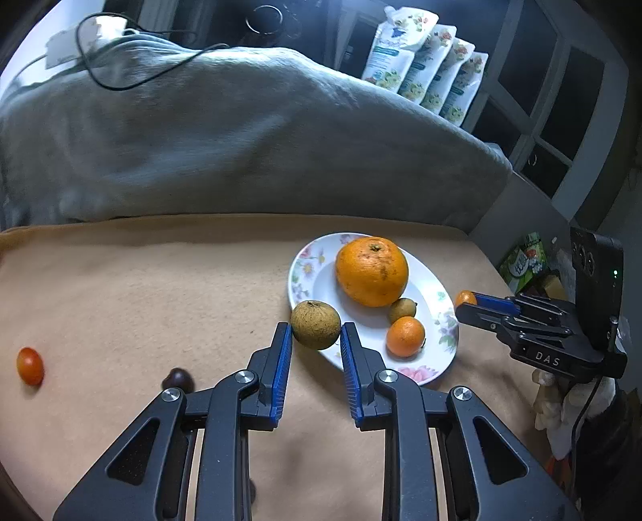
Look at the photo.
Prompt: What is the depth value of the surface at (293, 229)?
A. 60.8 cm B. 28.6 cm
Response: B

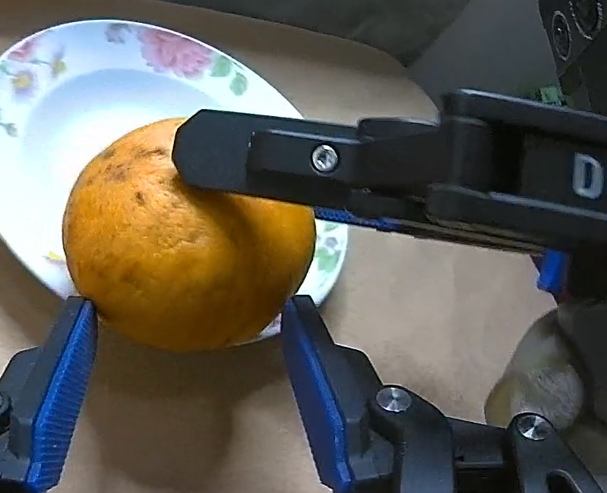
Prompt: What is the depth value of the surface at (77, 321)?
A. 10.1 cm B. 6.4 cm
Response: A

